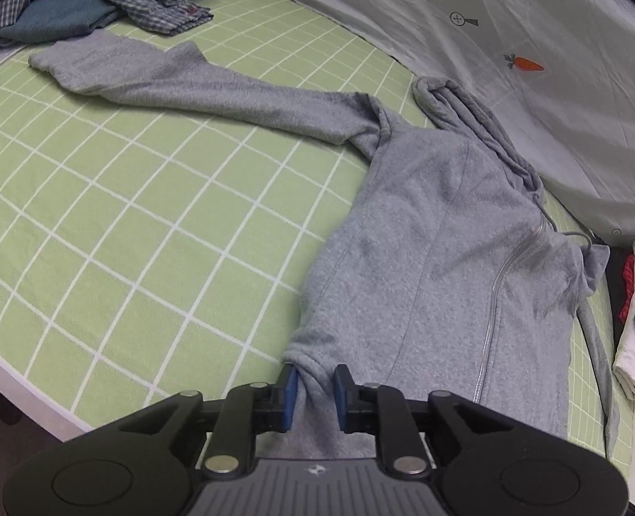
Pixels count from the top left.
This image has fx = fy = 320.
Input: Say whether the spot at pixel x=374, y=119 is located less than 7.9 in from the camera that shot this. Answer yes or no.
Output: no
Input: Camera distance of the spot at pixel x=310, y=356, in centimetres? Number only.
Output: 16
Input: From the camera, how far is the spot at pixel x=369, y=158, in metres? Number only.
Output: 0.33
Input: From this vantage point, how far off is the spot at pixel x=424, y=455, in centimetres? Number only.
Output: 6
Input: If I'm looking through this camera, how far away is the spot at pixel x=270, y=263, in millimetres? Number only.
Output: 233
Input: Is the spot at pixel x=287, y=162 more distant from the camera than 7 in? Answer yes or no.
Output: yes
